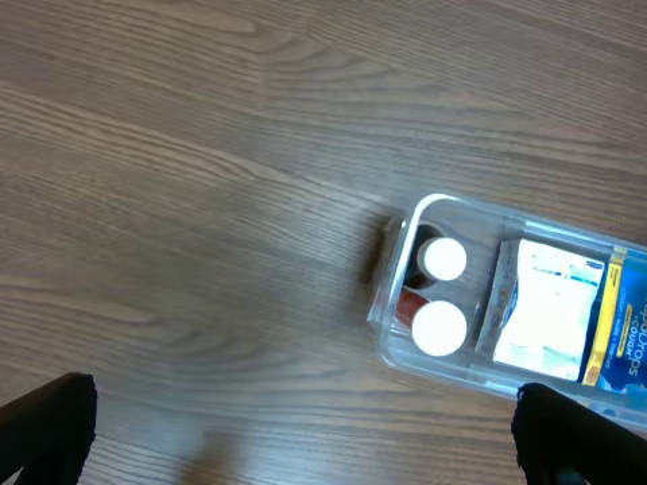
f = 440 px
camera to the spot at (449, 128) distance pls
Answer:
42.1 cm
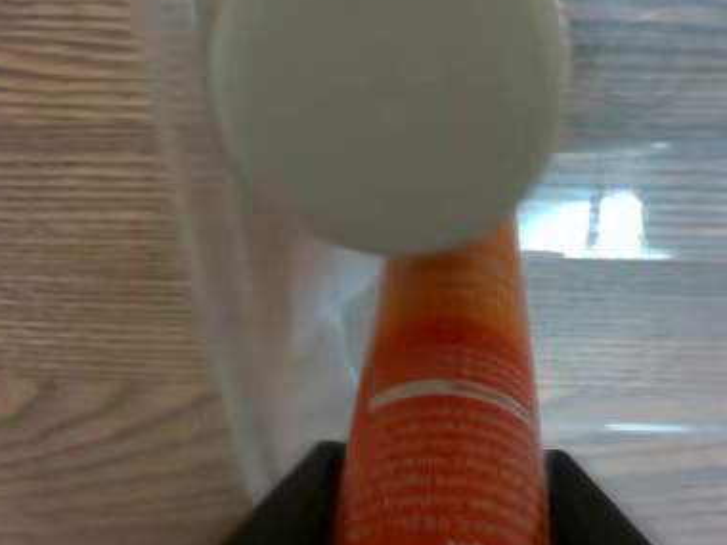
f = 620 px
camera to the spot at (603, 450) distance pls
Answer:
21.0 cm
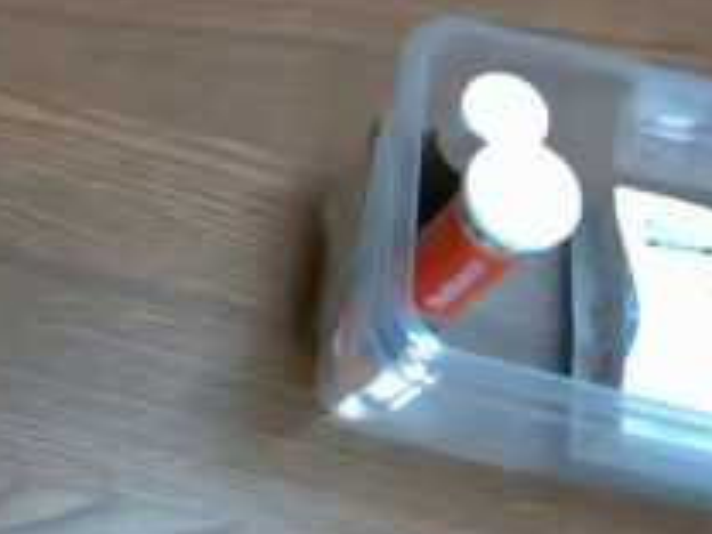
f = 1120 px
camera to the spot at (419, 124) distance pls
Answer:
39.5 cm
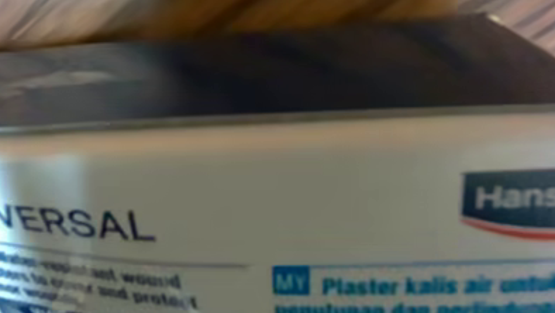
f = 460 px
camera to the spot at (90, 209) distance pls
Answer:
4.4 cm
